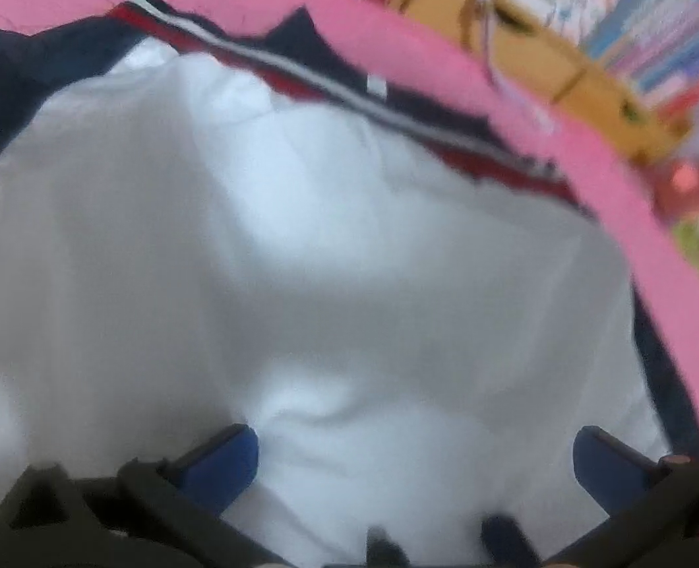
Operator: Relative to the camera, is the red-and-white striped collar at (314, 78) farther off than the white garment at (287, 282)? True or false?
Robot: True.
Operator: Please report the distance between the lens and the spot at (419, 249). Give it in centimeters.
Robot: 20.3
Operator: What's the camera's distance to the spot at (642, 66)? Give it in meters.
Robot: 0.541
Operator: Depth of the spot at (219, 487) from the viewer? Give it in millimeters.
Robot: 109
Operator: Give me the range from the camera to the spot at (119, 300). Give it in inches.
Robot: 5.1
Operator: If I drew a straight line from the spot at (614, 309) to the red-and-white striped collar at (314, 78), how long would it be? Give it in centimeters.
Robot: 21.1
